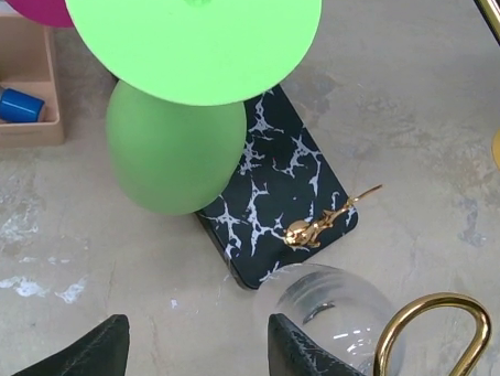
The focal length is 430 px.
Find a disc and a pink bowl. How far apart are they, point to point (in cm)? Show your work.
Disc: pixel (202, 44), depth ≈ 11.9 cm
Pink bowl: pixel (37, 2), depth ≈ 26.1 cm
Difference in the image plane ≈ 14.4 cm
Depth difference = 26.1 - 11.9 = 14.2 cm
Distance = √(difference in the image plane² + depth difference²) = √(14.4² + 14.2²) = 20.2 cm
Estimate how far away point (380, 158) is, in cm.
46.5
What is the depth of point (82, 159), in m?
0.385
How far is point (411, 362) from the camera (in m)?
0.433
